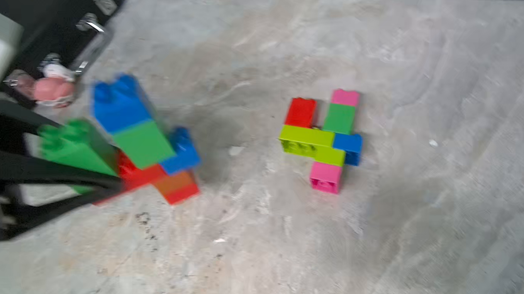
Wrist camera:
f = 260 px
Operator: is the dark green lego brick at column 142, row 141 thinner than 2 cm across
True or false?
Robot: False
